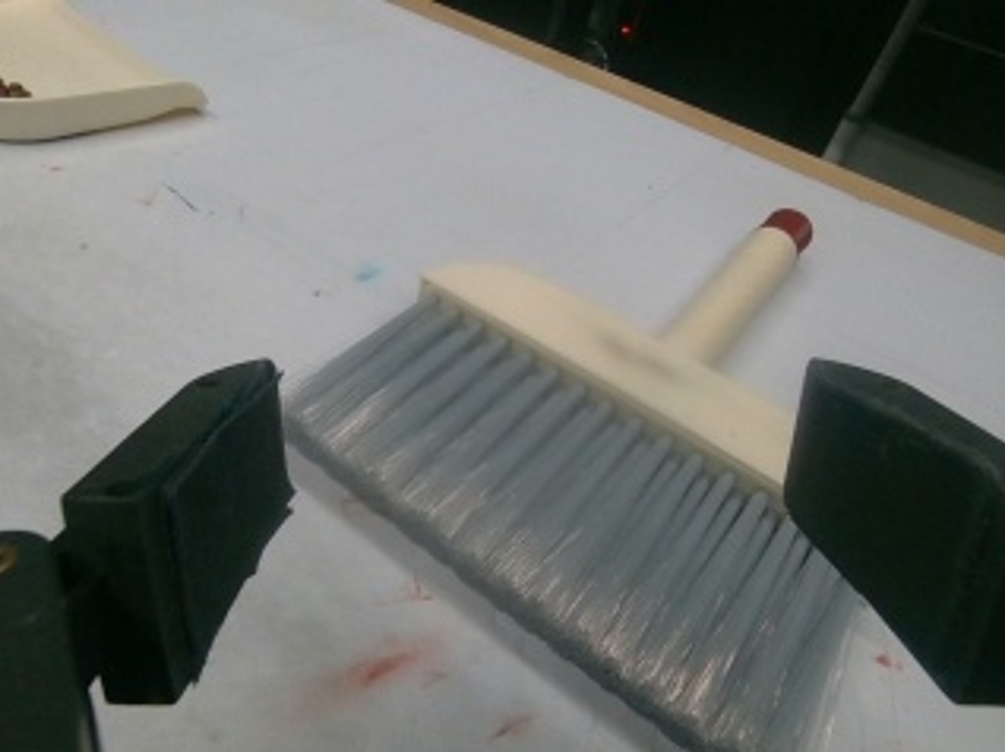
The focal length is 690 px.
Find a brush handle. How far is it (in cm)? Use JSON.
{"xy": [703, 330], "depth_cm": 24.7}
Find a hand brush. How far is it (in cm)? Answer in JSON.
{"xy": [535, 431], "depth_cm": 18.9}
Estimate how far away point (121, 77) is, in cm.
34.9
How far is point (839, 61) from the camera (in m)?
1.432
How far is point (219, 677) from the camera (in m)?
0.145
